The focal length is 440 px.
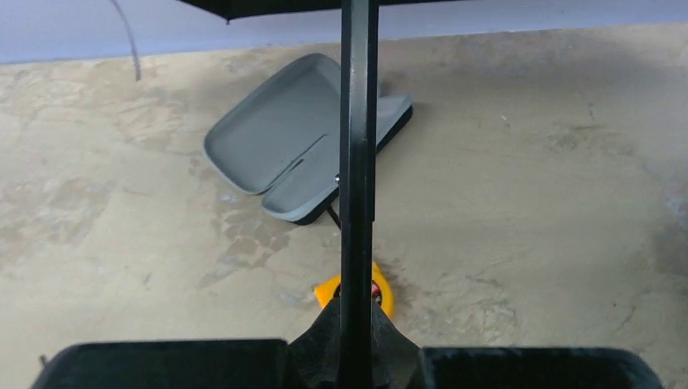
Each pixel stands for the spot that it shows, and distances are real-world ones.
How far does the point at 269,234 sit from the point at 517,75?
1.070 feet

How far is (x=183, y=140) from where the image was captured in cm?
51.2

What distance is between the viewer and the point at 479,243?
37.8cm

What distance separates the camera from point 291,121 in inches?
18.27

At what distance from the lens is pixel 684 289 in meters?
0.33

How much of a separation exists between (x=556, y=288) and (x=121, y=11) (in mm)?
627

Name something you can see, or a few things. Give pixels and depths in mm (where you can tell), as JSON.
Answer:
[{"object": "open grey hard-shell case", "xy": [291, 145], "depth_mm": 459}, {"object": "thin black shaft", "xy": [358, 140], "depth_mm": 83}, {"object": "small yellow tape measure", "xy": [327, 292]}]

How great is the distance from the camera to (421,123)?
46.7 cm

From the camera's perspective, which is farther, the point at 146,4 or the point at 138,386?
the point at 146,4

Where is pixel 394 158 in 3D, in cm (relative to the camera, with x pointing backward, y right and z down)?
(-44.6, 5.3, -3.7)

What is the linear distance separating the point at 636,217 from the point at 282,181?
1.073ft

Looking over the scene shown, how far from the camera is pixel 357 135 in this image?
3.26 inches

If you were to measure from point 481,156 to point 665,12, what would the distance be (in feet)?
1.04

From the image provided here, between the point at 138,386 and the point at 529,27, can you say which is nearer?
the point at 138,386

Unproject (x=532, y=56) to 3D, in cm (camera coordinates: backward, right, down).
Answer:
(-49.5, 22.2, -16.2)

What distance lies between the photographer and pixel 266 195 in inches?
16.91

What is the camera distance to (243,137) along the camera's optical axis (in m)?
0.45

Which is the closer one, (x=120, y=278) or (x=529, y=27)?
(x=120, y=278)
